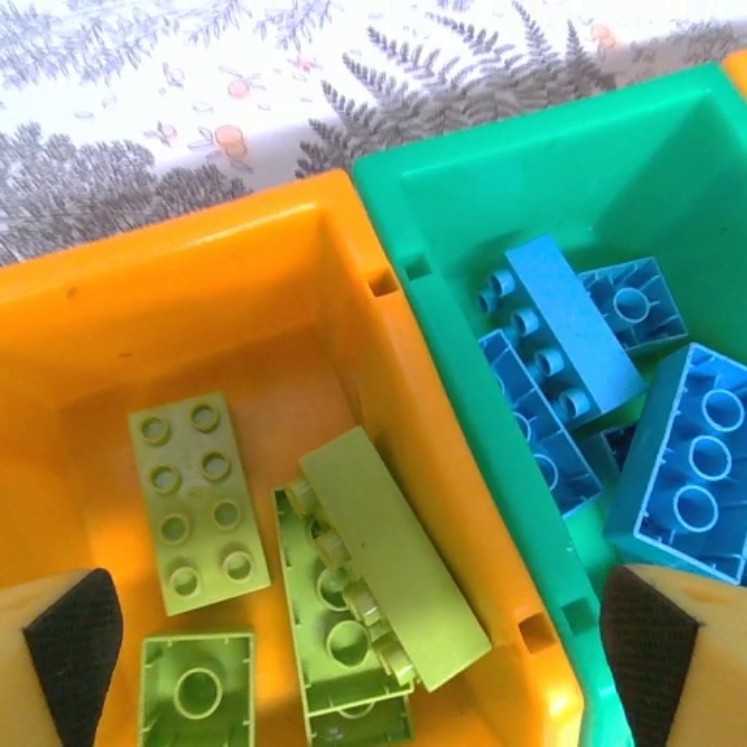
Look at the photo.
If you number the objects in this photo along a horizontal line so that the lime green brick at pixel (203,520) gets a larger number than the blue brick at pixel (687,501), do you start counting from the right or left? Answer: right
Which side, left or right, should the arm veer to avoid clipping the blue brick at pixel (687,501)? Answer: left
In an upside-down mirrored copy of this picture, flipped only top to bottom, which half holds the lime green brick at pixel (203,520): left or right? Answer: left
